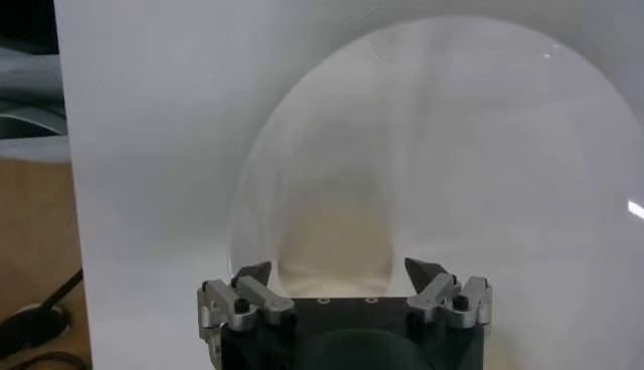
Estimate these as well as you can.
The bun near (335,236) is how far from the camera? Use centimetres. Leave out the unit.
24.1
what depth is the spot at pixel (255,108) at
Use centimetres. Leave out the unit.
23.6
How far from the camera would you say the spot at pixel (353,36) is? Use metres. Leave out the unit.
0.237
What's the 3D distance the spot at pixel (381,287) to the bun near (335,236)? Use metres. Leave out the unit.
0.052
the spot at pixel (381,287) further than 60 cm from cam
No.
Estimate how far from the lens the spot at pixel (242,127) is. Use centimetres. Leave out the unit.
23.6
